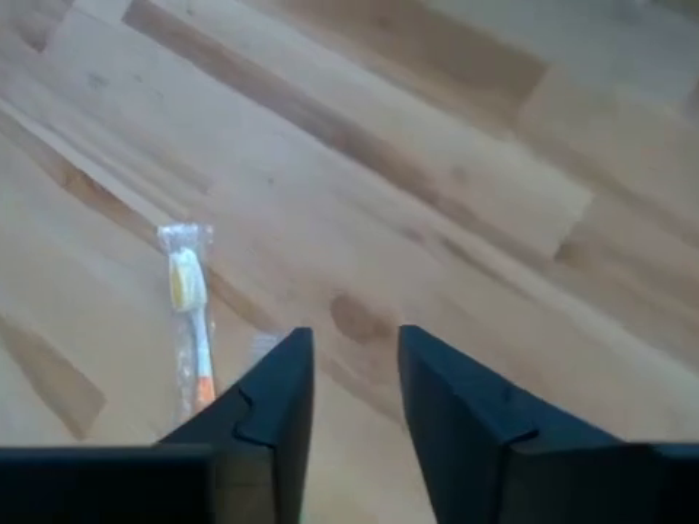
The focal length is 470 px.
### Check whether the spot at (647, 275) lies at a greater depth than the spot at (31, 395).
No

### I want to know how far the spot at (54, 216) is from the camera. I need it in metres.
0.275

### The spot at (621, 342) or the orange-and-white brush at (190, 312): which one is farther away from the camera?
orange-and-white brush at (190, 312)

